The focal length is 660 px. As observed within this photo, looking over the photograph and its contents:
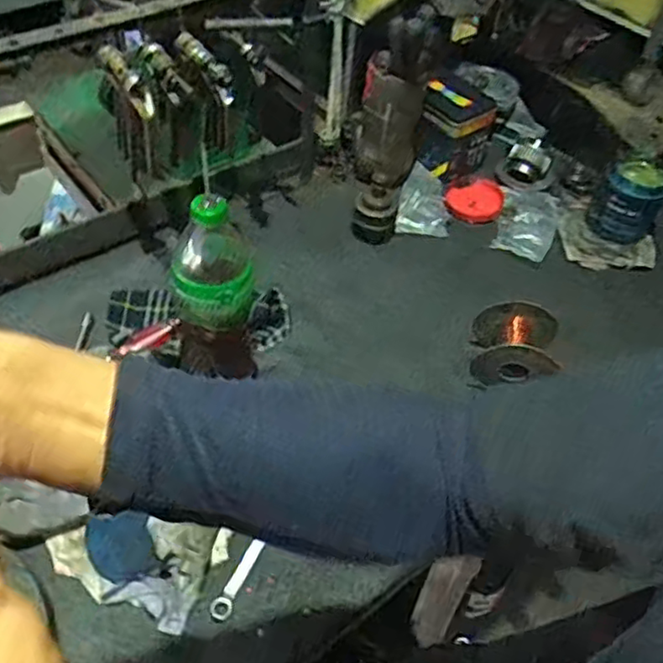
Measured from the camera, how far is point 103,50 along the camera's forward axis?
0.70 meters

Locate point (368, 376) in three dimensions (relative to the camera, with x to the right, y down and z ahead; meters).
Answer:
(0.047, 0.058, 0.844)

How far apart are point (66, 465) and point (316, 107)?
1062 mm

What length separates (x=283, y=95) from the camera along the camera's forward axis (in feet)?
3.98

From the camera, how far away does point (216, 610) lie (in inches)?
24.65

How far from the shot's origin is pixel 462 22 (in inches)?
47.37

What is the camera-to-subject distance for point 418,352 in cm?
87.5

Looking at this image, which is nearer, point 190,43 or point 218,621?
point 218,621

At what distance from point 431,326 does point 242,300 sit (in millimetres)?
335

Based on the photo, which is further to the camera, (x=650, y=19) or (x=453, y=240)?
(x=650, y=19)

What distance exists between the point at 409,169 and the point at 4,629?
916 millimetres

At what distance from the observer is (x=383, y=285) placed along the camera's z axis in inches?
36.29

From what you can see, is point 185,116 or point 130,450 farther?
point 185,116

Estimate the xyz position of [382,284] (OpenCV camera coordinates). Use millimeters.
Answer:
(71, -66, 923)

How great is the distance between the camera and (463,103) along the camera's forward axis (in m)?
1.03

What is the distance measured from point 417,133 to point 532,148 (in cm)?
19.5

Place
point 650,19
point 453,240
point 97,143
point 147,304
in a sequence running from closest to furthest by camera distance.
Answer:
1. point 147,304
2. point 453,240
3. point 97,143
4. point 650,19

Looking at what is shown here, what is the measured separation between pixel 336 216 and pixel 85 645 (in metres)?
0.68

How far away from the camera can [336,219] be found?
102.5 centimetres

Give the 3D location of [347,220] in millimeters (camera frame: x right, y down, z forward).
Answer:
(25, -173, 1025)

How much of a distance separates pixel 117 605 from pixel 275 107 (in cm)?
91.5

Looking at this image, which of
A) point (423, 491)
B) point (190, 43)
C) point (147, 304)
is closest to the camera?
point (423, 491)

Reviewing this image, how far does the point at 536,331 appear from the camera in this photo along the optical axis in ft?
2.60
